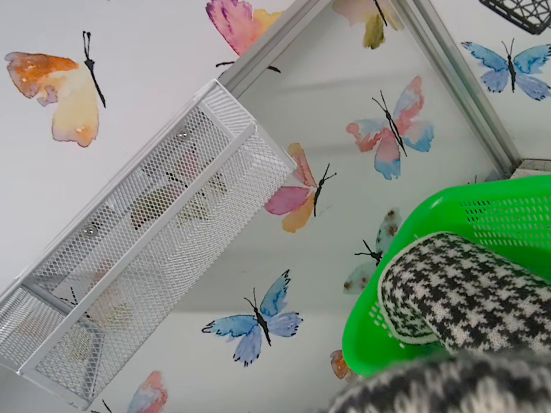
Estimate how far from the lens the spot at 459,43 is. Measure in mm. Answer: Close to 552 millimeters.
Estimate how far from the lens the spot at 47,95 is. Measure in mm. Answer: Close to 493 millimeters.
Estimate how far from the lens the spot at 163,275 is. Measure in mm. Answer: Close to 353 millimeters.
Estimate how far from the lens the spot at 106,34 is. Measure in mm. Answer: Close to 498 millimeters.
Estimate how far from the lens the spot at 331,45 is. Measure in mm. Answer: Close to 552 millimeters.
Estimate how far from the lens the spot at 296,126 is. Measure in mm. Answer: Close to 560 millimeters.
